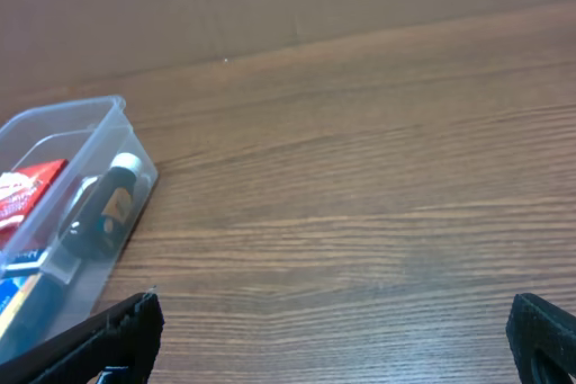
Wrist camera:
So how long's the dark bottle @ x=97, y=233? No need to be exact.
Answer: ~117 mm
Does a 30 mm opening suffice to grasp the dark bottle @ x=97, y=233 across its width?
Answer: no
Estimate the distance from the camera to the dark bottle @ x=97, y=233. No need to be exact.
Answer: ~336 mm
